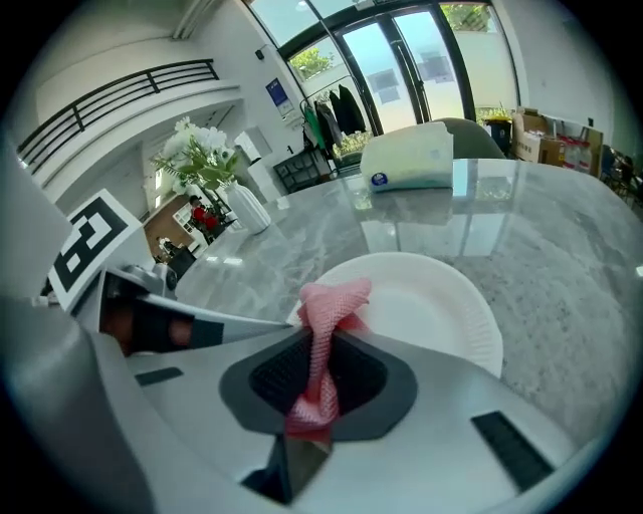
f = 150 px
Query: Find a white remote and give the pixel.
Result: I don't see the white remote anywhere in the frame.
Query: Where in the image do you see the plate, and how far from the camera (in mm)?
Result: column 431, row 300, 93 millimetres
